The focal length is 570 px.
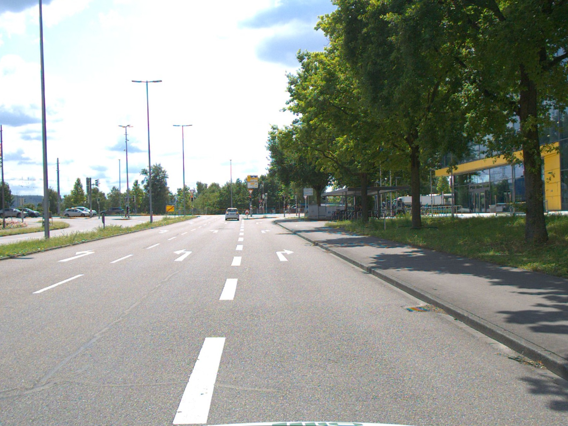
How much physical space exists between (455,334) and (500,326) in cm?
56

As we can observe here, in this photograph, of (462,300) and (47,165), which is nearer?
(462,300)

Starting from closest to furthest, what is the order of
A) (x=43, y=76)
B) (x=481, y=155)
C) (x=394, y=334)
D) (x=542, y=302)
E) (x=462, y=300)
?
1. (x=394, y=334)
2. (x=542, y=302)
3. (x=462, y=300)
4. (x=481, y=155)
5. (x=43, y=76)

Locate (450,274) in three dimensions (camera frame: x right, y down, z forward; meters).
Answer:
(3.55, 1.25, 12.21)

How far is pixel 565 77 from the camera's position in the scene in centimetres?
2007

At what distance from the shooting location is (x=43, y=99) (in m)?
24.2

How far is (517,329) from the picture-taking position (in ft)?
22.6

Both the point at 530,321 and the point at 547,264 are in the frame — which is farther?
the point at 547,264

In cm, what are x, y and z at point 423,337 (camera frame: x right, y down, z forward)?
(170, 144, 698)

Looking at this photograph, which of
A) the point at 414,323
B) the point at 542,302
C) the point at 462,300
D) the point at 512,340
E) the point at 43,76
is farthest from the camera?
the point at 43,76

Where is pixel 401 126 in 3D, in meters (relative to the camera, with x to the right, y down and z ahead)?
(5.49, -3.83, 26.75)

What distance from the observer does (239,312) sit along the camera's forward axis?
893 centimetres

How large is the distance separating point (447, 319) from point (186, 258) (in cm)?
1178

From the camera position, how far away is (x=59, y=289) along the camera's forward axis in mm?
11474

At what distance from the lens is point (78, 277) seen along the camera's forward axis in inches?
533

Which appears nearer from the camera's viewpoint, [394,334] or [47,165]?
[394,334]

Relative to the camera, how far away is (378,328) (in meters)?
7.61

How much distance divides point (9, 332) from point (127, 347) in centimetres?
200

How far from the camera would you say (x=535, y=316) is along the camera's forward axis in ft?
25.2

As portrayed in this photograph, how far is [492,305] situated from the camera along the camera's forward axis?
848 cm

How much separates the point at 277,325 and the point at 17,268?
33.8 ft

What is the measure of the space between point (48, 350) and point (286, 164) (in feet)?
181

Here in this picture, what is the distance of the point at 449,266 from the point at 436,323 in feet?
20.2
